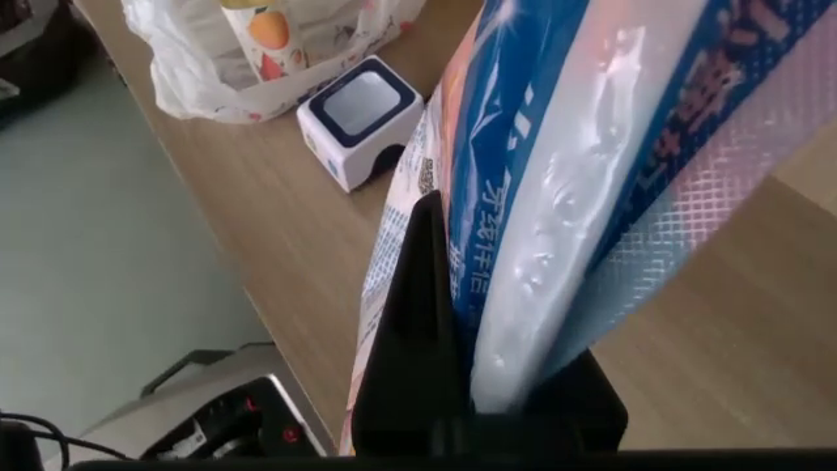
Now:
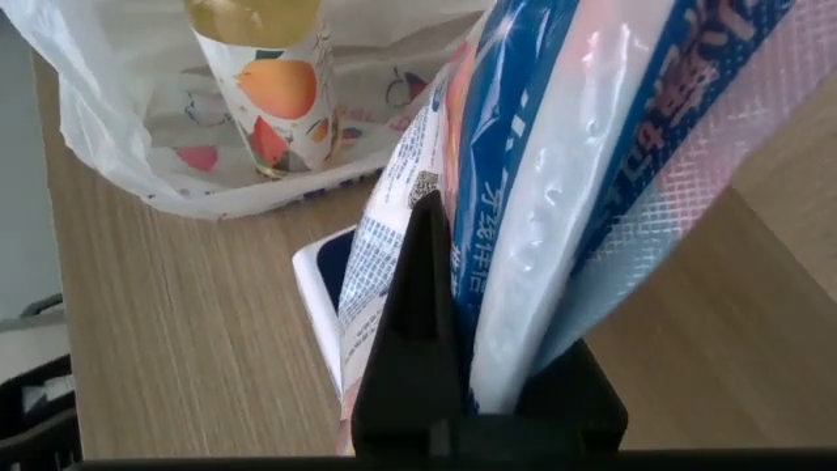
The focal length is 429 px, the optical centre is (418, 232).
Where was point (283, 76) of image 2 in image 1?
[269, 21]
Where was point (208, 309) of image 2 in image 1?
[260, 171]
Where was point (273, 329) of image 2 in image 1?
[298, 172]
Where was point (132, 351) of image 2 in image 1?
[224, 197]
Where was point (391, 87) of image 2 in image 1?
[338, 38]
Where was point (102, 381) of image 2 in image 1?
[213, 213]
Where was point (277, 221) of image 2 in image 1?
[287, 123]
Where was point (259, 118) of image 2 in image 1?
[263, 53]
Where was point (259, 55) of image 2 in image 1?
[256, 11]
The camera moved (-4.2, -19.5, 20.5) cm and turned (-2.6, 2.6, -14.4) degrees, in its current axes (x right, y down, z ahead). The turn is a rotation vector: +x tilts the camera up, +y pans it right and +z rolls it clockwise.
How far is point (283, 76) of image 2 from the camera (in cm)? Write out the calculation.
Same point in image 1: (269, 21)
Lens distortion: small
Corrected for the turn = (269, 21) rotated by (2.6, -2.6, 14.4) degrees = (305, -41)
Parallax in y = -41 - 76 = -117 px
Pixels from centre = -41 - 232 = -273 px
Depth = (focal length * move down - pixels from centre * move ahead) / parallax = (429 * (-19.5) - (-273) * 20.5) / (-117) = (-8365.5 - (-5596.5)) / (-117) = -2769 / (-117) = 23.7 cm
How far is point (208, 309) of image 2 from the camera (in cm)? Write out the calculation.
Same point in image 1: (260, 171)
Lens distortion: small
Corrected for the turn = (260, 171) rotated by (2.6, -2.6, 14.4) degrees = (259, 109)
Parallax in y = 109 - 309 = -200 px
Pixels from centre = 109 - 232 = -123 px
Depth = (focal length * move down - pixels from centre * move ahead) / parallax = (429 * (-19.5) - (-123) * 20.5) / (-200) = (-8365.5 - (-2521.5)) / (-200) = -5844 / (-200) = 29.2 cm
